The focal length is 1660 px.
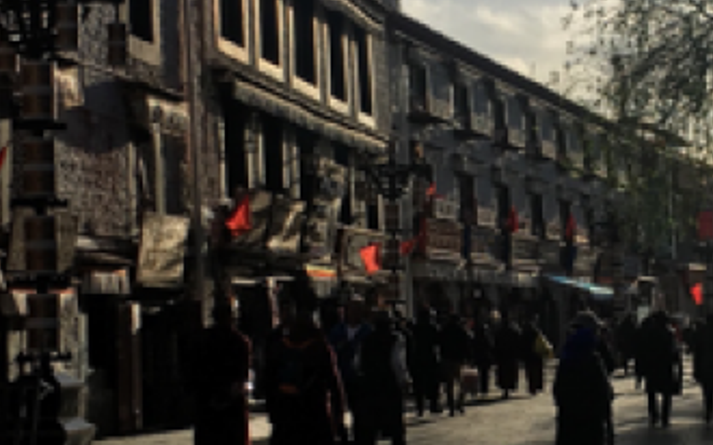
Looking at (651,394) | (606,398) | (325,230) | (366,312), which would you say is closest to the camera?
(606,398)

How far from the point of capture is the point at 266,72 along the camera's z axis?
31770mm

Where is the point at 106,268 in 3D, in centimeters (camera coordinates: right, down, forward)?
(-359, 67, 2471)

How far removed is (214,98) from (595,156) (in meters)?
8.39

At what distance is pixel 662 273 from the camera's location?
71.0 metres

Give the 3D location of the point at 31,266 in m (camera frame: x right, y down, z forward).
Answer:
(-3.07, 0.42, 16.26)

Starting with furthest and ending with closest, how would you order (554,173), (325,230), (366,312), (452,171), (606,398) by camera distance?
(554,173) → (452,171) → (325,230) → (366,312) → (606,398)

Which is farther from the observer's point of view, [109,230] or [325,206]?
[325,206]

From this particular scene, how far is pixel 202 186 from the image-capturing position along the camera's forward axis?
93.4ft

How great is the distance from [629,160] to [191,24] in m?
8.75

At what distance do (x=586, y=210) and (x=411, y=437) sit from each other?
39.4 metres

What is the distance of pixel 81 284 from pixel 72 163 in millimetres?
1720

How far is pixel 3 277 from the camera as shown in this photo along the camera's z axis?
20.8 meters

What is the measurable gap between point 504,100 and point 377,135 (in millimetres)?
13969

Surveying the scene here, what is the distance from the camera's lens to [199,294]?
28092mm

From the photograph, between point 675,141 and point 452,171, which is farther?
point 452,171

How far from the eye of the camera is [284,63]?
108 ft

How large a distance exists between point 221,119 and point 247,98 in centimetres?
69

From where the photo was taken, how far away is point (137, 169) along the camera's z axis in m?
26.2

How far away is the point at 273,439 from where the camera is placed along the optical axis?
13.1 metres

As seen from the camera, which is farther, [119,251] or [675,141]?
[675,141]

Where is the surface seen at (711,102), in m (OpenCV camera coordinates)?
(6.51, -2.20, 30.01)

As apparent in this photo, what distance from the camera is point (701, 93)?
2985 cm
